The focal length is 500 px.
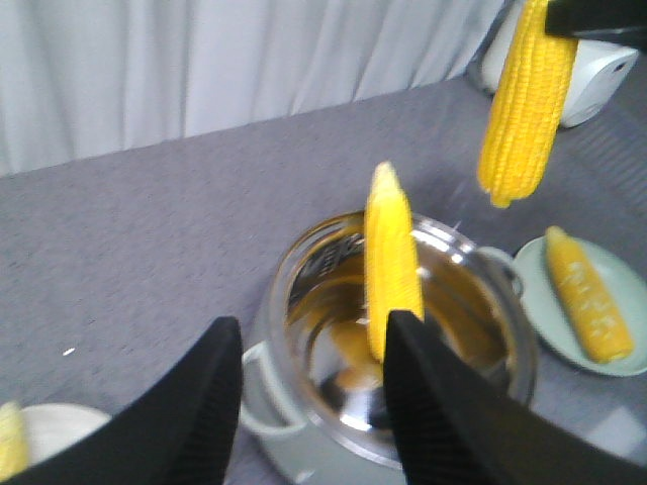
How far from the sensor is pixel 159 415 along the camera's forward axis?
7.5cm

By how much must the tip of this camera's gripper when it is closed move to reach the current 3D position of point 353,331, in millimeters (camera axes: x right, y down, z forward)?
(41, 80, 401)

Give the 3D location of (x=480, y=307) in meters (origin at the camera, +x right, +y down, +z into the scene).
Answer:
(0.158, 0.076, 0.473)

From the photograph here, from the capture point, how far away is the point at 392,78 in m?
0.865

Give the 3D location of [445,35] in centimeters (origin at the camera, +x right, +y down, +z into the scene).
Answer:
(22.1, -32.2, 83.8)

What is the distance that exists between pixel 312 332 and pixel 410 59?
55.9cm

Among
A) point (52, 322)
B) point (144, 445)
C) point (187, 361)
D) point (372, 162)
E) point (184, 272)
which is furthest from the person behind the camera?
point (372, 162)

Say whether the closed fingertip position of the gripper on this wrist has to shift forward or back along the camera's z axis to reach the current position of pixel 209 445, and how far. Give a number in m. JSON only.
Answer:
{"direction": "back", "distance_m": 0.038}

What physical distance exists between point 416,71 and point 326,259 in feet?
1.761

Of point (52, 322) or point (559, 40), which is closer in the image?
point (559, 40)

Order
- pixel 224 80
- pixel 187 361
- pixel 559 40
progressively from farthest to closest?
pixel 224 80 > pixel 559 40 > pixel 187 361

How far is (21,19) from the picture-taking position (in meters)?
0.463

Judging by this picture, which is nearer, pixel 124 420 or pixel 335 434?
pixel 124 420

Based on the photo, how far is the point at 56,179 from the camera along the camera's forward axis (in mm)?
598

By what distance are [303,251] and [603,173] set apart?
25.75 inches

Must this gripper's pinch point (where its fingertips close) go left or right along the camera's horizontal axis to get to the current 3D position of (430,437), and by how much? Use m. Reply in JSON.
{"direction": "right", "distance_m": 0.020}

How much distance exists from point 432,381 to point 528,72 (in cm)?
32.8

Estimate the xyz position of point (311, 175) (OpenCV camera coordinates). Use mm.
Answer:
(-2, -73, 700)

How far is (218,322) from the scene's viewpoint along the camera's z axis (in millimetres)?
110

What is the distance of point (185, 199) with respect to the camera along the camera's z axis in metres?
0.623

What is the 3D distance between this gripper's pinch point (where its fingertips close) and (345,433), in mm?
249

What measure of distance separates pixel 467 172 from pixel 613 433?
0.399 metres

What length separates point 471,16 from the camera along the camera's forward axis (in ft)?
2.835

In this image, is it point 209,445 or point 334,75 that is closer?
point 209,445

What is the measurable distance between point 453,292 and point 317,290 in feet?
0.441

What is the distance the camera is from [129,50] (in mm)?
554

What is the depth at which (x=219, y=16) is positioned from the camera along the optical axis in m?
0.585
